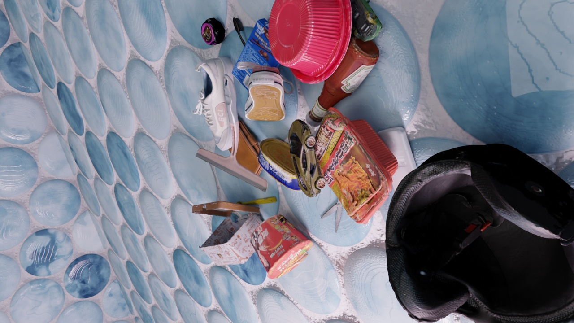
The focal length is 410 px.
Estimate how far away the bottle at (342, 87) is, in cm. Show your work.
Edge pixels: (370, 40), (315, 126)
True size across the view ≈ 18.8 cm
Apparent size = sqrt((370 - 315)^2 + (126 - 40)^2) = 102 px
Distance from the camera = focal length * true size / apparent size = 410 * 18.8 / 102 = 75.6 cm
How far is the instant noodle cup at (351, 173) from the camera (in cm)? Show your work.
Edge pixels: (324, 115), (383, 202)
True size across the view ≈ 19.4 cm
Apparent size = sqrt((383 - 324)^2 + (202 - 115)^2) = 105 px
Distance from the camera = focal length * true size / apparent size = 410 * 19.4 / 105 = 75.8 cm
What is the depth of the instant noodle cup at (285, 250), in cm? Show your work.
Edge pixels: (306, 237), (267, 277)
True size across the view ≈ 13.9 cm
Apparent size = sqrt((306 - 267)^2 + (277 - 237)^2) = 56 px
Distance from the camera = focal length * true size / apparent size = 410 * 13.9 / 56 = 101.8 cm
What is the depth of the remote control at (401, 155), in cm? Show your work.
Edge pixels: (379, 131), (395, 190)
True size across the view ≈ 11.0 cm
Apparent size = sqrt((395 - 379)^2 + (190 - 131)^2) = 61 px
Distance from the camera = focal length * true size / apparent size = 410 * 11.0 / 61 = 73.9 cm
